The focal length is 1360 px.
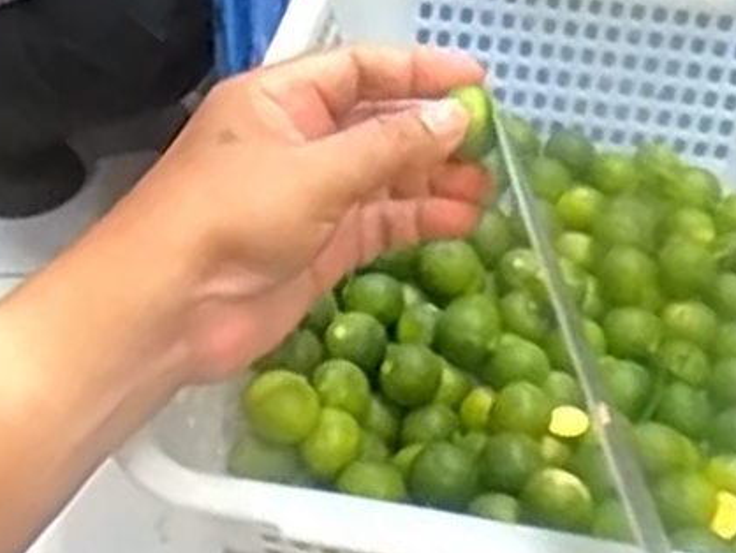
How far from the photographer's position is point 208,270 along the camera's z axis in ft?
1.320

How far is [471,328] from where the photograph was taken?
1.828ft

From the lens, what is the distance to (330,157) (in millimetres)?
414

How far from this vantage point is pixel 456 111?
0.439m

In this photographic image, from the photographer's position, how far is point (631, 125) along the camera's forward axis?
0.682 meters

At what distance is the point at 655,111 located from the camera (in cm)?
67.5

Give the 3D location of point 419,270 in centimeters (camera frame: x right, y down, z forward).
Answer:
(2.3, -0.3, 59.2)

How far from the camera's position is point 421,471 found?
505 millimetres

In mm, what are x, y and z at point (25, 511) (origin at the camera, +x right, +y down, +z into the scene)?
(-96, 66, 392)

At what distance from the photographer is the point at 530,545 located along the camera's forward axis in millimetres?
436

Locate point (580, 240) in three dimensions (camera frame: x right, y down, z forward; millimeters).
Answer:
(97, -17, 621)

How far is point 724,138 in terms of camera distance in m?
0.671
